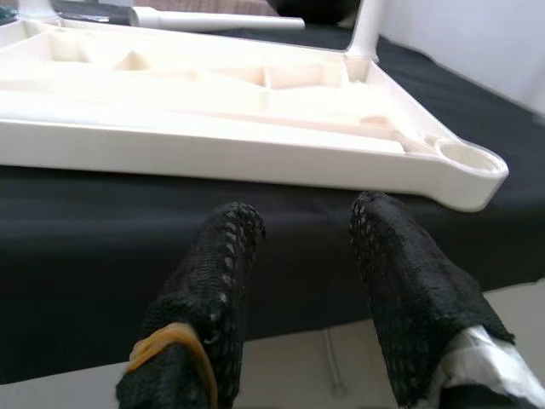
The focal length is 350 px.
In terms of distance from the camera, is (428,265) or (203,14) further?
(203,14)

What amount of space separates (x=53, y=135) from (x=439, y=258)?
0.836ft

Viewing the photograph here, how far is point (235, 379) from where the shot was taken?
6.5 centimetres

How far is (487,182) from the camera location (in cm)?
25.7

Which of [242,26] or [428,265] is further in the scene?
[242,26]

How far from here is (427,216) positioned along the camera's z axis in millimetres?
266

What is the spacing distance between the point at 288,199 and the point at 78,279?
0.145m

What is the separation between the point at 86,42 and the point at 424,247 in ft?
1.671

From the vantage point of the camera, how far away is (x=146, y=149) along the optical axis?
0.246 meters

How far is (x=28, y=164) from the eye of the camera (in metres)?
0.246

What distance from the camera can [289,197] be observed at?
0.259 metres

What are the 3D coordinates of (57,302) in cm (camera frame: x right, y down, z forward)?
(-13.4, 6.2, 21.4)

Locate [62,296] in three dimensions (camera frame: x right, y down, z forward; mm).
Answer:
(-130, 58, 213)

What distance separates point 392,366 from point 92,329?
220mm

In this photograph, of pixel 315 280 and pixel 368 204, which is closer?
pixel 368 204

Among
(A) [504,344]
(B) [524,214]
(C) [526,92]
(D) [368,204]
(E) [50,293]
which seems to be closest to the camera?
(A) [504,344]

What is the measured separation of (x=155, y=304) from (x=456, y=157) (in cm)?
27.7

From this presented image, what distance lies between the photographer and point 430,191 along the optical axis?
10.88 inches

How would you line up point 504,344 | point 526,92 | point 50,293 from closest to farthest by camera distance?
point 504,344, point 50,293, point 526,92

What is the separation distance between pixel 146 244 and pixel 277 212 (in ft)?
0.287

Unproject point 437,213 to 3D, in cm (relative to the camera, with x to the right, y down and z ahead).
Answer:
(12.6, 0.9, 26.9)

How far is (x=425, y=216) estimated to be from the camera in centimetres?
26.5

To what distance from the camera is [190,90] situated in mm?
342
